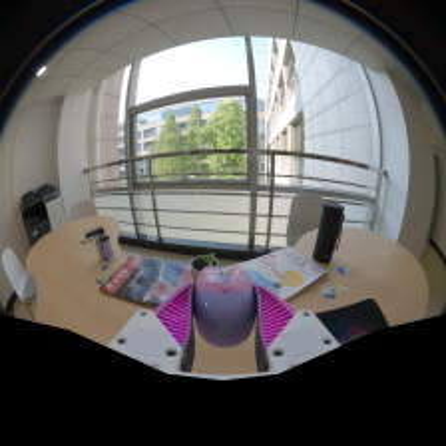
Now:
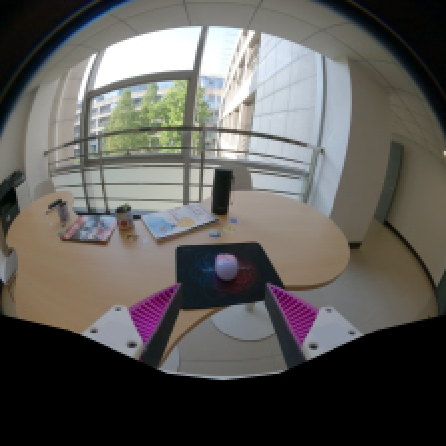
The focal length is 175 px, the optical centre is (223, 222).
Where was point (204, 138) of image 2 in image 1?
[272, 162]
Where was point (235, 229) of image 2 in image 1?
[348, 284]
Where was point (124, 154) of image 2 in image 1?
[179, 179]
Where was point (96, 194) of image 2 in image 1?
[147, 220]
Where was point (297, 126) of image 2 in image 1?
[356, 146]
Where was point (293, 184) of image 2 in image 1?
[357, 211]
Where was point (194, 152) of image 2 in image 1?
[261, 178]
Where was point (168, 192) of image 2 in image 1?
[231, 222]
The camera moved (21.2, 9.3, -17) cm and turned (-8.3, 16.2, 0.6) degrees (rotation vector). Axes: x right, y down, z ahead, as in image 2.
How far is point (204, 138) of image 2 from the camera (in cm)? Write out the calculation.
Match in image 1: (272, 162)
Lens distortion: too large to triangulate
Depth by eye ~ 161.5 cm
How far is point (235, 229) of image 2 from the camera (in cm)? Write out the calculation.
Match in image 1: (348, 284)
Lens distortion: too large to triangulate
Depth by eye ~ 70.6 cm
